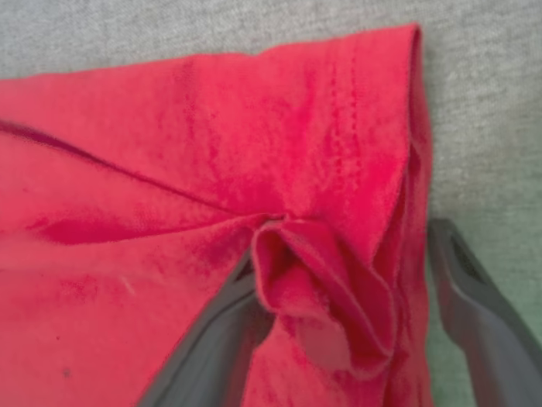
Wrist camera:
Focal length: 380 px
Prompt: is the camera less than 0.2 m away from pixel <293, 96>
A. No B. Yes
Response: B

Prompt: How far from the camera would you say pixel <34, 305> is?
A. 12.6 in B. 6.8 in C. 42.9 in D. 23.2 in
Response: B

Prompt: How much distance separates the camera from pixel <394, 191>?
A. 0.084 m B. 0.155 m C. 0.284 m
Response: A

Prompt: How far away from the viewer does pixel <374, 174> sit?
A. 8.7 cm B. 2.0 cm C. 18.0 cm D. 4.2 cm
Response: A

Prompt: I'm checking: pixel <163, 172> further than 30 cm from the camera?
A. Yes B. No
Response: B

